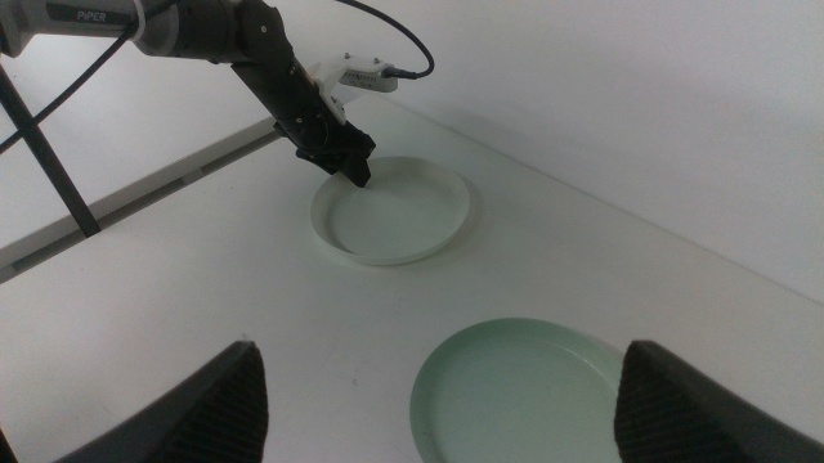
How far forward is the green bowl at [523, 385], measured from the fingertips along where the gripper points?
Roughly 12.9in ahead of the tips.
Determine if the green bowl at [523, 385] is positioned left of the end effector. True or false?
false
